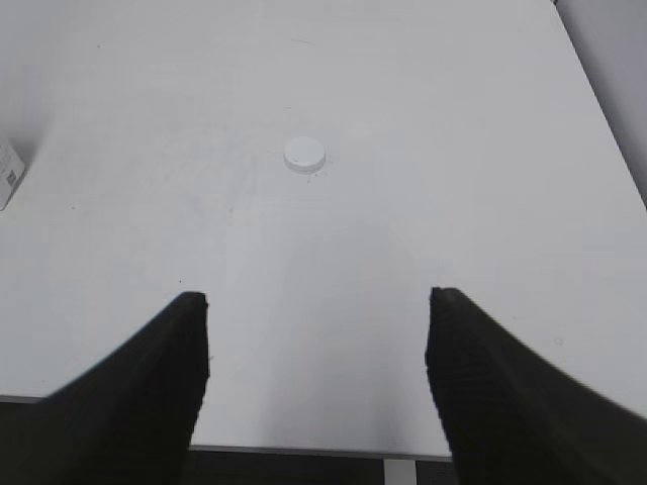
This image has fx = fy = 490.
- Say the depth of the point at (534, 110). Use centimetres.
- I'd say 52.3 centimetres.
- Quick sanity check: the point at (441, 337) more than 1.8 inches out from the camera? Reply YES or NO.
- YES
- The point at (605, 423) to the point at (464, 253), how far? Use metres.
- My estimate is 0.351 metres.
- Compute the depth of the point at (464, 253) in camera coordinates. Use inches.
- It's roughly 16.2 inches from the lens.
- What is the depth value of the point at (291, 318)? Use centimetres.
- Around 36.8 centimetres.
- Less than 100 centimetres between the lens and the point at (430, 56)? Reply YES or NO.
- YES
